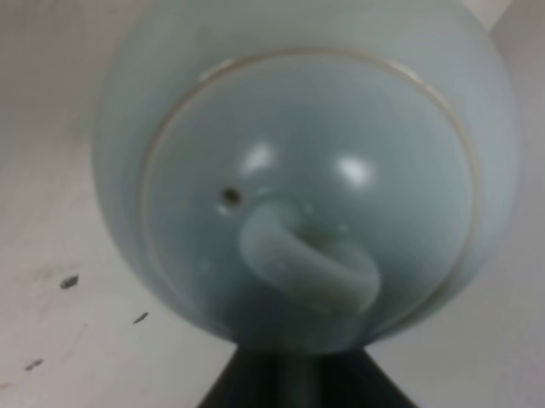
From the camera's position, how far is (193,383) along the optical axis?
0.556 metres

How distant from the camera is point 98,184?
0.206 m

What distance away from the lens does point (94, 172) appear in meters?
0.204

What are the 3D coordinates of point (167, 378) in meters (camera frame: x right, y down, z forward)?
(-0.100, 0.162, 0.486)

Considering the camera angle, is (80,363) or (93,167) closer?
(93,167)

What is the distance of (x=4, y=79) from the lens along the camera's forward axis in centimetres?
15.4

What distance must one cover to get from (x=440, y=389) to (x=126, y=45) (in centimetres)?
41.1

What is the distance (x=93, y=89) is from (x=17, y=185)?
4.6 cm

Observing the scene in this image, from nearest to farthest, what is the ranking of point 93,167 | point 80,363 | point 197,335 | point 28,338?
1. point 93,167
2. point 28,338
3. point 80,363
4. point 197,335

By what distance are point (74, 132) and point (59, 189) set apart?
0.095 feet

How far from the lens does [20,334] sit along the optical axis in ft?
0.871

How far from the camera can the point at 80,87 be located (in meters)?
0.174

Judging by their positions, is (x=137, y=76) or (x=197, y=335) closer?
(x=137, y=76)

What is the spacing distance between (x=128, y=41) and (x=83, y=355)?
231 millimetres

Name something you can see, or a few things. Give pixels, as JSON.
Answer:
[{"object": "blue porcelain teapot", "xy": [306, 187]}, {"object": "loop knob", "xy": [311, 263]}]

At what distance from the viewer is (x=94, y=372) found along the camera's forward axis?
0.366 metres

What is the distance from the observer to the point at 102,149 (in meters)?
0.193

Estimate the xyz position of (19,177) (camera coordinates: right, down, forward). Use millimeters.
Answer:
(-91, -10, 186)
